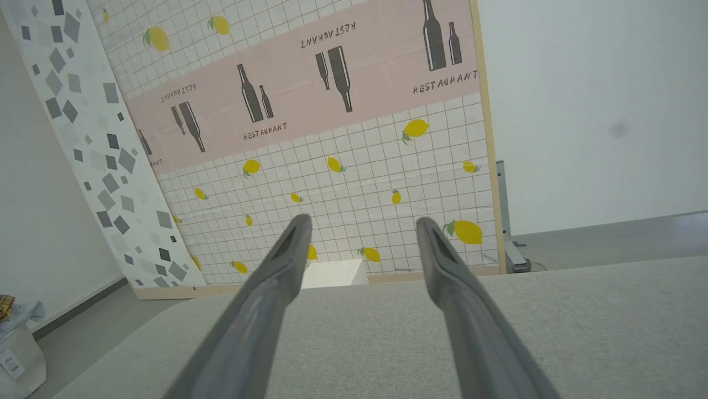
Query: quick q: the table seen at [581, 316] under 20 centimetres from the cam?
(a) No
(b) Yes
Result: (a)
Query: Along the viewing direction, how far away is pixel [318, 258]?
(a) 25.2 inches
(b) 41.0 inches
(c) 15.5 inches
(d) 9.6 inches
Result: (b)
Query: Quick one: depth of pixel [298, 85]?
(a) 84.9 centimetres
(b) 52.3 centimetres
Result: (a)
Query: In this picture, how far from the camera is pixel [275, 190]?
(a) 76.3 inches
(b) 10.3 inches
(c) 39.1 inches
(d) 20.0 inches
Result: (c)
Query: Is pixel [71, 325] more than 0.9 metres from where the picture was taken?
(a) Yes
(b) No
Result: (a)
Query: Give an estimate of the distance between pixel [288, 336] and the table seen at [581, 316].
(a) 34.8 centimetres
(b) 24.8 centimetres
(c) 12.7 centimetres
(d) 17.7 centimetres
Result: (a)
